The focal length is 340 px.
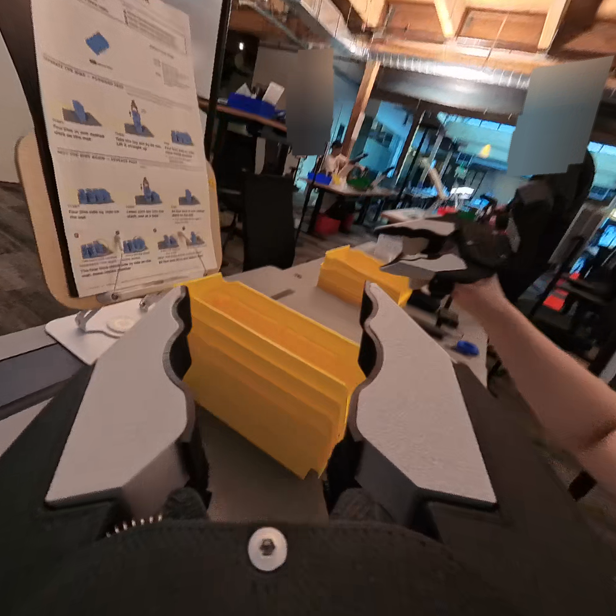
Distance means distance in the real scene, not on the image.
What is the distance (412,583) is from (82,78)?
587 millimetres

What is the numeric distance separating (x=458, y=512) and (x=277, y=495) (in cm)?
43.1

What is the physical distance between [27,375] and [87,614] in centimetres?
57.9

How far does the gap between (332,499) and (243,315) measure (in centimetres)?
29.5

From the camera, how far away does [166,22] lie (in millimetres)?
535

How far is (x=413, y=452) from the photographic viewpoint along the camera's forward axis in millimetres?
69

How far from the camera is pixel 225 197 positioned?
3.244 m

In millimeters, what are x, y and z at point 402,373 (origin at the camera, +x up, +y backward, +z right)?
(-17, -89, 23)

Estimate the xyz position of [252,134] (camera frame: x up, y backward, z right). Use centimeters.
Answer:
(135.2, -264.1, -45.1)

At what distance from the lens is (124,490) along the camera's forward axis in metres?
0.058

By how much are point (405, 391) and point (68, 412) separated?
0.259 ft

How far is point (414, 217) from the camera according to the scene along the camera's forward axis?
93.44 inches

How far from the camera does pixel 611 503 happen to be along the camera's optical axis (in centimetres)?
176.3

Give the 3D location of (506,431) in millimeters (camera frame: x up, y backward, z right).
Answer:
(-27, -75, 42)

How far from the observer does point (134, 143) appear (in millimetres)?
492

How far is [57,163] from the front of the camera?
39.9 centimetres

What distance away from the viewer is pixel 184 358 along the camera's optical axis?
0.104m
